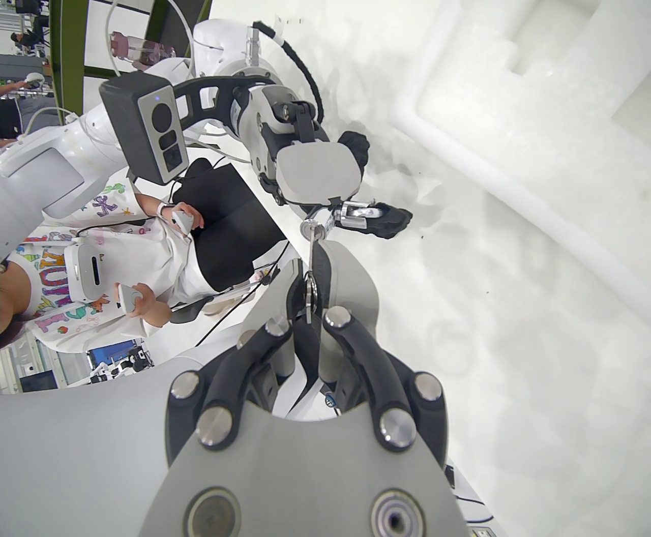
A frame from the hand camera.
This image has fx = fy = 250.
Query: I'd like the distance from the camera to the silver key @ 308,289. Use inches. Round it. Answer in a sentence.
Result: The camera is separated from the silver key @ 308,289 by 5 in.
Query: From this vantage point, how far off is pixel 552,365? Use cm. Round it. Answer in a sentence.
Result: Pixel 552,365 sits 21 cm from the camera.
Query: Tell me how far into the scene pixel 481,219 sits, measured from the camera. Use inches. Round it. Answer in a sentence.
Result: Relative to the camera, pixel 481,219 sits at a depth of 9 in.
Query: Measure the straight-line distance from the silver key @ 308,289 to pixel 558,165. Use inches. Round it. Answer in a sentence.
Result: Between the silver key @ 308,289 and pixel 558,165, the distance is 7 in.
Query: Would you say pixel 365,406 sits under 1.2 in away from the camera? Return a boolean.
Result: False
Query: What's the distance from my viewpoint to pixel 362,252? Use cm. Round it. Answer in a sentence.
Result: Along the camera's viewing axis, pixel 362,252 is 33 cm out.
